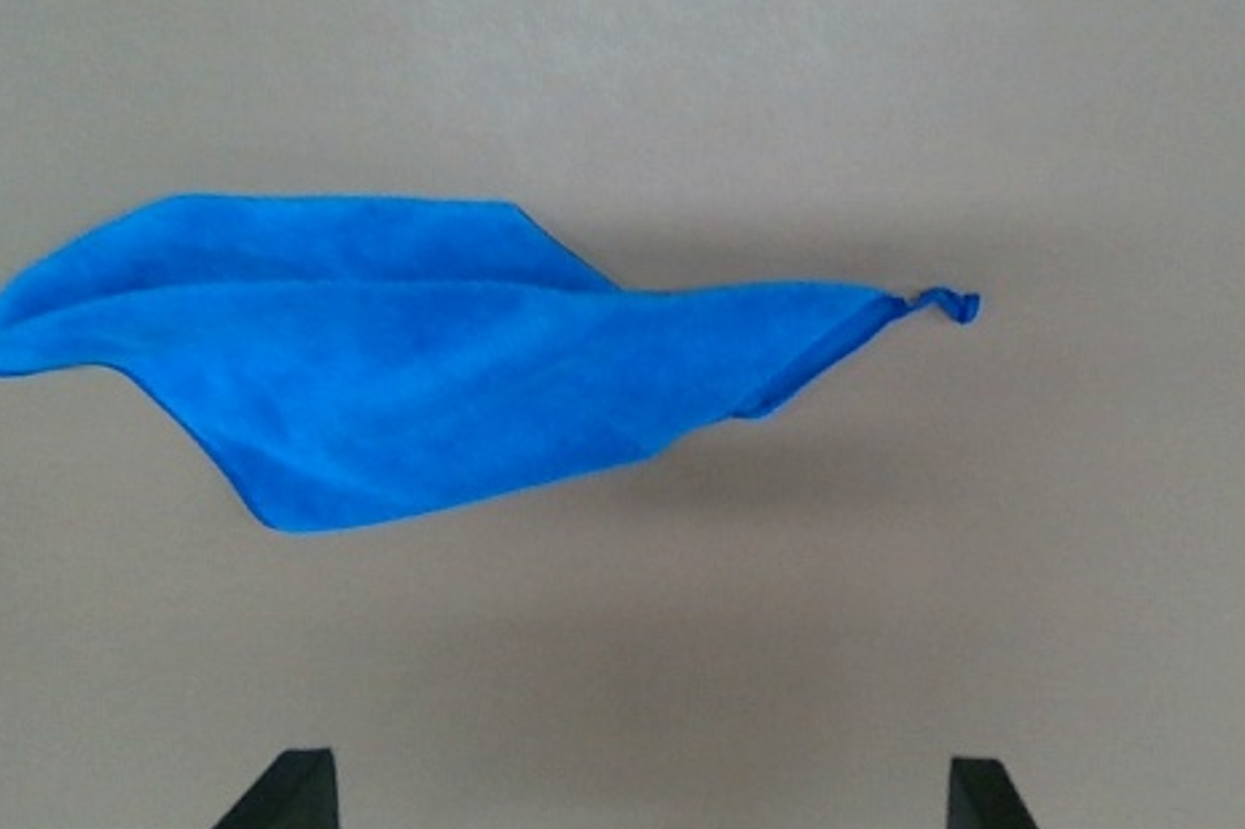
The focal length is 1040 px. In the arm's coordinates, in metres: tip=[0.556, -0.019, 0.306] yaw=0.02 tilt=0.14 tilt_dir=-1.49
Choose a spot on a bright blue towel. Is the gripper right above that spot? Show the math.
Bright blue towel: at (382, 358)
Where the gripper would land: (681, 361)
Error right in the picture ~ -0.132 m
Error up in the picture ~ 0.003 m
Picture right, in the arm's axes = (cos(yaw), sin(yaw)) = (cos(0.02), sin(0.02)) = (1.000, 0.020)
Picture up, in the arm's axes = (-sin(yaw), cos(yaw)) = (-0.020, 1.000)
Move = error right * picture right + error up * picture up = -0.132 * (1.000, 0.020) + 0.003 * (-0.020, 1.000) = (-0.132, 0.000) m
New position = tip + move = (0.556, -0.019) + (-0.132, 0.000) = (0.424, -0.019) m
Distance to move = sqrt((-0.132)**2 + 0.000**2) = 0.132 m
Lined up (within 0.02 m)? 0.132 >= 0.02, so no
